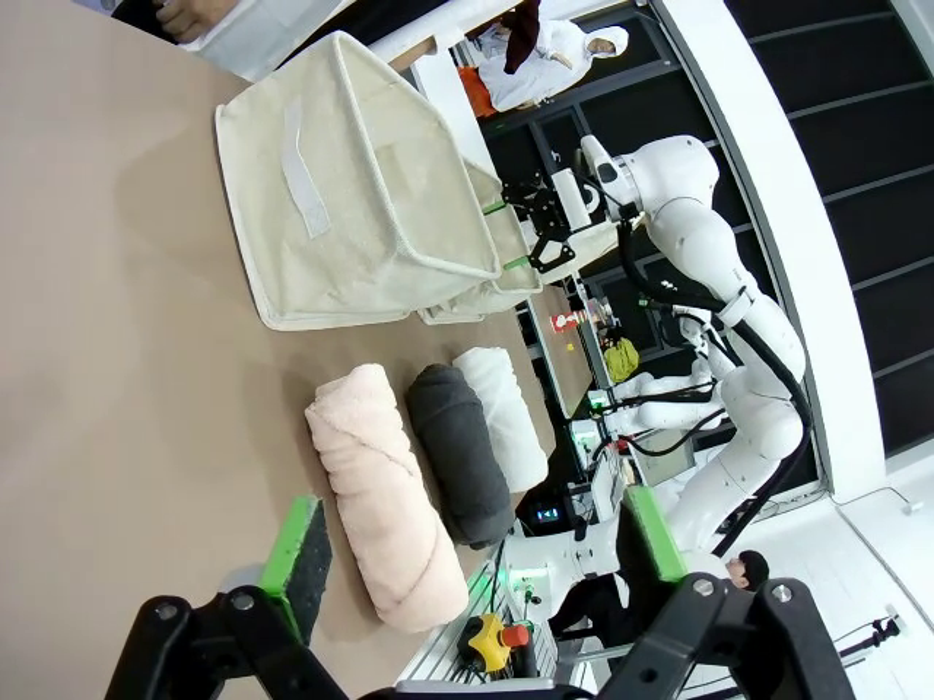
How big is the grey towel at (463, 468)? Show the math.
Physical span ≈ 20.7 cm
Opposite edges: (431, 365), (488, 544)
Span in the image = √((488 - 431)² + (544 - 365)²) = 188 px
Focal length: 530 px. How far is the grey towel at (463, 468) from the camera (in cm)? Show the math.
Depth = focal length · physical span / span in the image = 530 · 20.7 / 188 = 58.4 cm
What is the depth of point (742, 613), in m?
0.089
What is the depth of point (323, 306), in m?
0.406
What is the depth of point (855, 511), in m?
3.399
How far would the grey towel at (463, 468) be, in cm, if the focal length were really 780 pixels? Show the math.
Depth = focal length · physical span / span in the image = 780 · 20.7 / 188 = 85.9 cm
